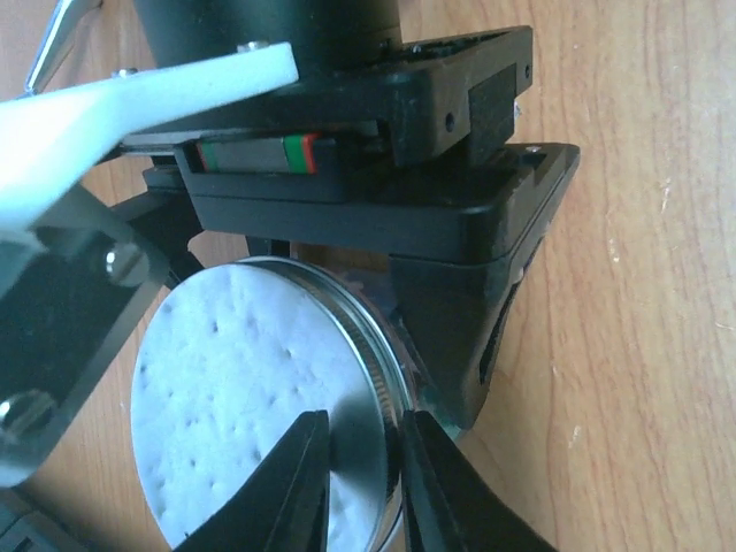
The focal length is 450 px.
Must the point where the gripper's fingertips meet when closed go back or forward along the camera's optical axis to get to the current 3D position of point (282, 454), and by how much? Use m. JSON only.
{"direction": "back", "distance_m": 0.024}

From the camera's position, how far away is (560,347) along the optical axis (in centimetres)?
13.5

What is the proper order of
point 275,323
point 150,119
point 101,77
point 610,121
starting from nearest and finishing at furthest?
point 150,119, point 275,323, point 610,121, point 101,77

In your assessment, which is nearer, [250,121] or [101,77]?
[250,121]

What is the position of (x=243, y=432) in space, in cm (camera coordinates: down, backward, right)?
(3.8, -11.0, -3.0)

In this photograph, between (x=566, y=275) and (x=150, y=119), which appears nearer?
(x=150, y=119)

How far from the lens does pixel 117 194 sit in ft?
0.80

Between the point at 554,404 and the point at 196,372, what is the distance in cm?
10.4

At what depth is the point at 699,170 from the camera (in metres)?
0.12

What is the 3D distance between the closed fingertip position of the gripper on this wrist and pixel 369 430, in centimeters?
0.4

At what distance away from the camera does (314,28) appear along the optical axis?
3.25 inches

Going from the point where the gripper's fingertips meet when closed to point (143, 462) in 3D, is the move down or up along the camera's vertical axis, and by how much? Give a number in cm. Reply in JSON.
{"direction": "down", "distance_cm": 1.8}

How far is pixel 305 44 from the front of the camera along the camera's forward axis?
0.08 m

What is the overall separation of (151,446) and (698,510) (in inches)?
5.89

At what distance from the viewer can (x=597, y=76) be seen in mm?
129

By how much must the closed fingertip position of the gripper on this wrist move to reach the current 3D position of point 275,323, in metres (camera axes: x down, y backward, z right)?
(-0.024, -0.009, -0.021)

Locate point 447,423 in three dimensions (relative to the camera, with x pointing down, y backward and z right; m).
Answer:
(0.041, -0.126, 0.024)

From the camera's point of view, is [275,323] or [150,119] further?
[275,323]

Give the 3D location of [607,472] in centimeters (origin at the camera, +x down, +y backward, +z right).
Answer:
(5.6, -12.9, 7.1)

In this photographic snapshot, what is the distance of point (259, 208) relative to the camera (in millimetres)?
89

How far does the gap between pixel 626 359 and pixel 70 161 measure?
0.14 m

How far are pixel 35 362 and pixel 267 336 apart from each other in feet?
0.18

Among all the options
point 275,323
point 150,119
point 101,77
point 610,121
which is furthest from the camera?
point 101,77

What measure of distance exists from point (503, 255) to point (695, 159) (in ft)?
0.28

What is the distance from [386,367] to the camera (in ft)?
0.32

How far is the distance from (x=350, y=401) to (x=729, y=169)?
0.369 ft

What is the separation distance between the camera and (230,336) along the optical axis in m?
0.11
